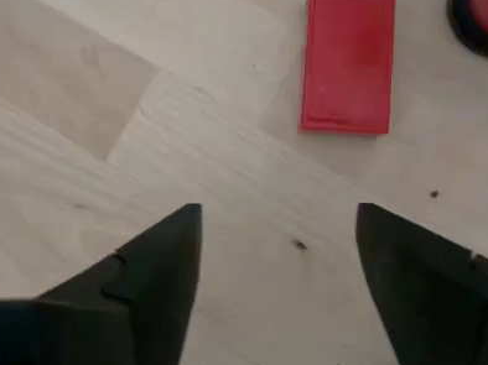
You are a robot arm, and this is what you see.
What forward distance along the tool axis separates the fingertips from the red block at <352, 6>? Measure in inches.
I'd say 3.1 in.
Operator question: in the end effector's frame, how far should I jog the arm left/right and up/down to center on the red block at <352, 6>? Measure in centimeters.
You'd move 3.5 cm to the right and 5.3 cm up.
